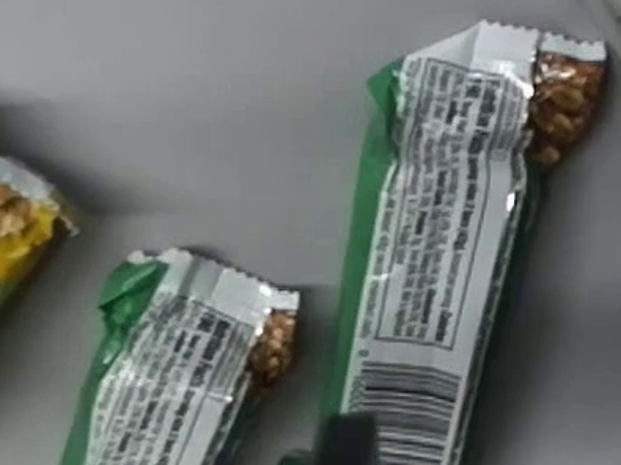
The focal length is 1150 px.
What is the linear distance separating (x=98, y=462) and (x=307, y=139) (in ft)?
0.312

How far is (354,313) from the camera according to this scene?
276 mm

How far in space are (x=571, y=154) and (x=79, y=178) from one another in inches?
4.69

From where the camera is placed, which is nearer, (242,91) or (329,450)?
(329,450)

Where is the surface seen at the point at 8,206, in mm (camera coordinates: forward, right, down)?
(271, -67, -5)

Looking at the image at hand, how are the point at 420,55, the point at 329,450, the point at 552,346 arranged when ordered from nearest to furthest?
the point at 329,450, the point at 420,55, the point at 552,346

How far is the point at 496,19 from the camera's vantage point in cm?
26.6

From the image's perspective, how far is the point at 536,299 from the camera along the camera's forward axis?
0.963 feet

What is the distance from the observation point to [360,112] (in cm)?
27.8

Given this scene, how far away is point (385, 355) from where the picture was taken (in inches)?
11.00

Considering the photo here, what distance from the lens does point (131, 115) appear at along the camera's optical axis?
0.283m

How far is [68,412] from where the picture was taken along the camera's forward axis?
317mm

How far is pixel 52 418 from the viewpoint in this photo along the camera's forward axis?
318mm

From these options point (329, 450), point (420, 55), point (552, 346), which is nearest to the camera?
point (329, 450)

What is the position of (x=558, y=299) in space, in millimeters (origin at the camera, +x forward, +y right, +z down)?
(292, 64, 17)

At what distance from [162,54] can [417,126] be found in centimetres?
6.2

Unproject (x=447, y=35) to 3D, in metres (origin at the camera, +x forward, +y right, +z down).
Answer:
(0.269, 0.032, -0.046)

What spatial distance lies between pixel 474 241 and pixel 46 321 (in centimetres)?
11.4

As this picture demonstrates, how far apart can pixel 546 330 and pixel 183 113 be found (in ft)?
0.350

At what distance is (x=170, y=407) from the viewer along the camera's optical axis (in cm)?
28.4

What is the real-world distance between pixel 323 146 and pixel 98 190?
0.056m

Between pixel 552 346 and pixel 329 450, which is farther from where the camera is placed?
pixel 552 346
